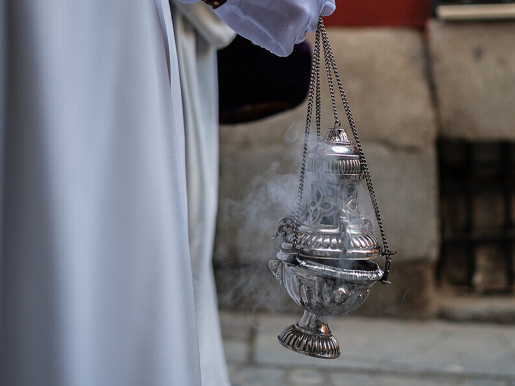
viewer distance to the silver censer located at (329, 228) - 81.5 centimetres.
farther of the white glove located at (278, 4) and the point at (1, 144) - The white glove located at (278, 4).
distance camera to the point at (340, 302) - 80.8 centimetres.
the censer bowl located at (321, 298) or the point at (303, 73) in front - The censer bowl located at (321, 298).
Distance (the point at (303, 73), the white glove located at (278, 4)) - 29.5 centimetres.
est. distance the silver censer located at (329, 228) to the censer bowl located at (321, 298) - 7.1 centimetres.
the point at (150, 257) camera distance - 65.5 centimetres.
